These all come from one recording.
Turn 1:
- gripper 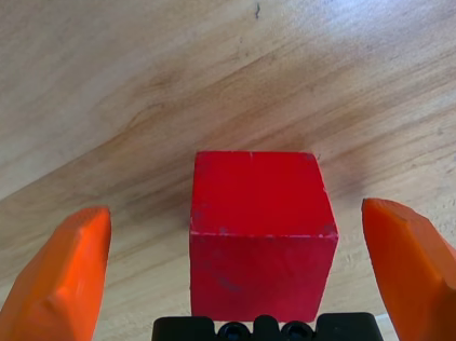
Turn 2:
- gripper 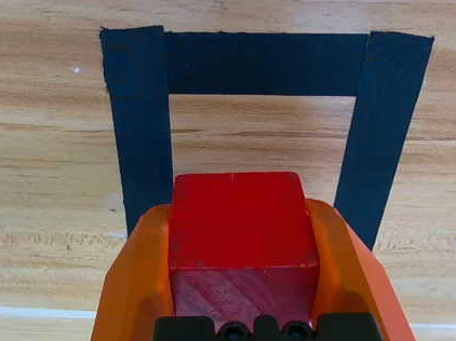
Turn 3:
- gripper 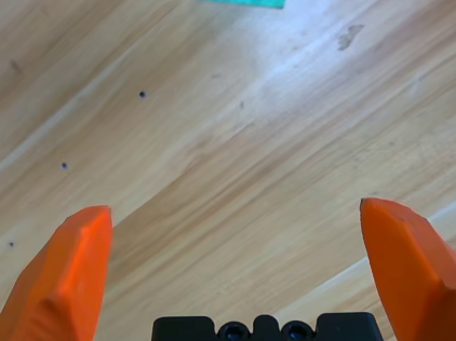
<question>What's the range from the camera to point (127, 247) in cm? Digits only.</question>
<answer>29.1</answer>
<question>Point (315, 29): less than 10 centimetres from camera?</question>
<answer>no</answer>
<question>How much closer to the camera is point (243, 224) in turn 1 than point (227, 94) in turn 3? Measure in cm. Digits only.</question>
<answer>14.2</answer>
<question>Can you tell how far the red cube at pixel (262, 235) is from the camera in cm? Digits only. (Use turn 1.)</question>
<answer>10.8</answer>
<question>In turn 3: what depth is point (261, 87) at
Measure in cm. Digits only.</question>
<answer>25.4</answer>
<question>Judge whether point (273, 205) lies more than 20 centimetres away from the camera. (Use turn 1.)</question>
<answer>no</answer>
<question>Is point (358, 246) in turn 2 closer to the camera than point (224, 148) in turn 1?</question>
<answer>yes</answer>
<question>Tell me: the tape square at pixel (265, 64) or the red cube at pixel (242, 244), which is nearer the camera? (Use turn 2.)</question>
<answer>red cube</answer>
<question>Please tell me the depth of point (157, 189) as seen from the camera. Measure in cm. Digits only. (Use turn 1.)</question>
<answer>15.5</answer>
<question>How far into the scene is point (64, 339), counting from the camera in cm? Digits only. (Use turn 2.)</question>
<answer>21.0</answer>
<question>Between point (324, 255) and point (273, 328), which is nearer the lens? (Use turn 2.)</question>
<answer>point (273, 328)</answer>
